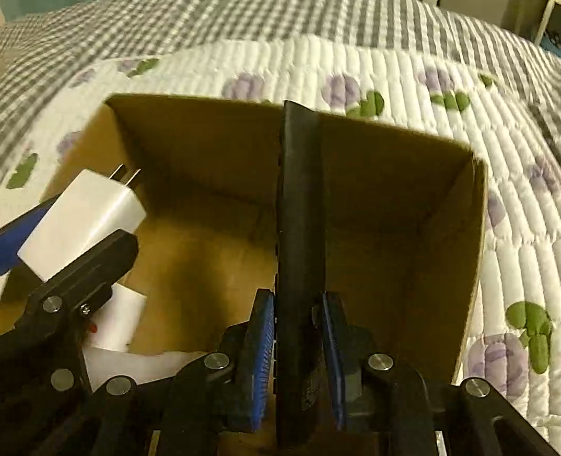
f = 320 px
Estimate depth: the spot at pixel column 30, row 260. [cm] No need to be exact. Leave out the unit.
10
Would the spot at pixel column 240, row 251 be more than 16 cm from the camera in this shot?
yep
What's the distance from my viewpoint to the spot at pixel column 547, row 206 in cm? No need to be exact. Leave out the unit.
18
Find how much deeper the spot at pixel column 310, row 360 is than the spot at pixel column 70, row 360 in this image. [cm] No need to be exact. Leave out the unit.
4
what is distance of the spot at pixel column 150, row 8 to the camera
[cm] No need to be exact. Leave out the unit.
41
